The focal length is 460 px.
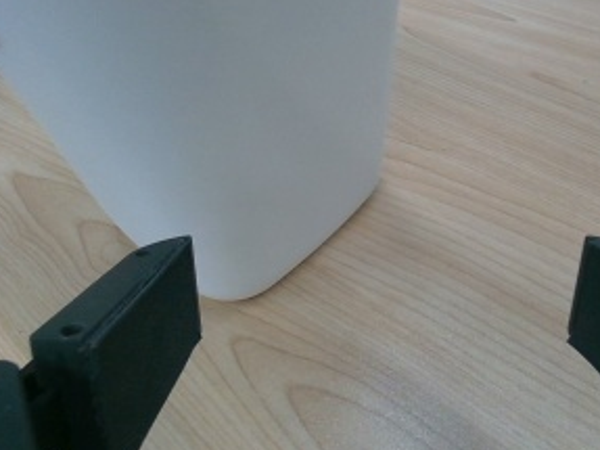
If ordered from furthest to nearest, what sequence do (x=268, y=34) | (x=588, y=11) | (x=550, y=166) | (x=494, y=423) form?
1. (x=588, y=11)
2. (x=550, y=166)
3. (x=494, y=423)
4. (x=268, y=34)

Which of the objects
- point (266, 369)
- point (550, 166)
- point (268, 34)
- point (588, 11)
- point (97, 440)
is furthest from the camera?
point (588, 11)

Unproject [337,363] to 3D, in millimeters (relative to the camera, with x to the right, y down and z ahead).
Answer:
(14, 49, 159)

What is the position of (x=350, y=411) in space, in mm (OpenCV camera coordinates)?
(17, 62, 149)

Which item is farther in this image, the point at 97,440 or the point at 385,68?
the point at 385,68

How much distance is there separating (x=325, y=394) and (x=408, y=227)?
0.080 metres

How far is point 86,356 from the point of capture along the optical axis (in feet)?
0.206

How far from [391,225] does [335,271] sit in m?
0.034

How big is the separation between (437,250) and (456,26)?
189mm

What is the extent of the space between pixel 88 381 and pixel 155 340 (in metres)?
0.019

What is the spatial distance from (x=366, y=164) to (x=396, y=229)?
32 millimetres

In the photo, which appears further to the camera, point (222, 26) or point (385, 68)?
point (385, 68)

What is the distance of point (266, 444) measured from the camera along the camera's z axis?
146mm

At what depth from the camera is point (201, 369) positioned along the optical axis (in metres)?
0.165

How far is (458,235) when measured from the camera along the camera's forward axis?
188mm

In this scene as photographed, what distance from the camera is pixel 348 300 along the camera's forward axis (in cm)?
17.5

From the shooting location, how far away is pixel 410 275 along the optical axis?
0.587ft

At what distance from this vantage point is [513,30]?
287 mm

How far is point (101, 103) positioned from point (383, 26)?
0.088 metres

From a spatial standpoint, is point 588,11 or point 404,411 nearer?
point 404,411

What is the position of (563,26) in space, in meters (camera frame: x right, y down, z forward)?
(0.175, -0.132, 0.285)

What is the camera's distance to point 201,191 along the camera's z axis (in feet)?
0.389

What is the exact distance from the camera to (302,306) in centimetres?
17.6
